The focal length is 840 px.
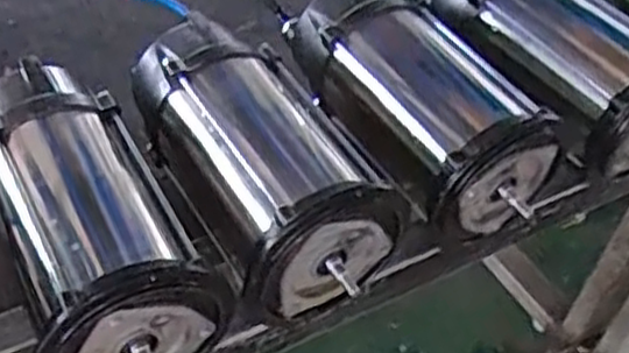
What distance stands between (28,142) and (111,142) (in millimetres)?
64

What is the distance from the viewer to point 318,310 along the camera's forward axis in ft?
2.23

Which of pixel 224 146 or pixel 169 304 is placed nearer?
pixel 169 304

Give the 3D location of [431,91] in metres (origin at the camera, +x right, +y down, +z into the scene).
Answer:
(0.117, -0.086, 0.850)

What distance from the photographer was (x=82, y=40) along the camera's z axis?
891mm

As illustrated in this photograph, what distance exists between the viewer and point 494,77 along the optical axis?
2.860ft

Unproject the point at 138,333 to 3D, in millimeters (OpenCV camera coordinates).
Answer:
(-117, 105, 554)

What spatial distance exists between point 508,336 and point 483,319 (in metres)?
0.05

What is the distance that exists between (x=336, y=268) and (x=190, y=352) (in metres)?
0.12

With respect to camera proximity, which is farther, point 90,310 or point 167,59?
point 167,59

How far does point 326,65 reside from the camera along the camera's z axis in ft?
2.53

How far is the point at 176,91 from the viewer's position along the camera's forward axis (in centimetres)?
67.7

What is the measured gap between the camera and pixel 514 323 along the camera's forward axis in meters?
1.65

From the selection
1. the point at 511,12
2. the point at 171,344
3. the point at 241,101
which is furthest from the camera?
the point at 511,12

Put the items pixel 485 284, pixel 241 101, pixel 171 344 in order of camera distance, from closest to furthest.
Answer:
pixel 171 344
pixel 241 101
pixel 485 284

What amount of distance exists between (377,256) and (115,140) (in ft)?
0.75

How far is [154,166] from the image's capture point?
29.29 inches

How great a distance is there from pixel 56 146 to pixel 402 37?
33.9 cm

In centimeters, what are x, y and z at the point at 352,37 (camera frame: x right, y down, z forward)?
(3.4, -12.5, 75.7)

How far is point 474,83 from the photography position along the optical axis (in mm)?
866

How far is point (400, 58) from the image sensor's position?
808 mm

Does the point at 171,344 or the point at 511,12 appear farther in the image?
the point at 511,12

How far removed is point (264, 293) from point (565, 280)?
1.31 m
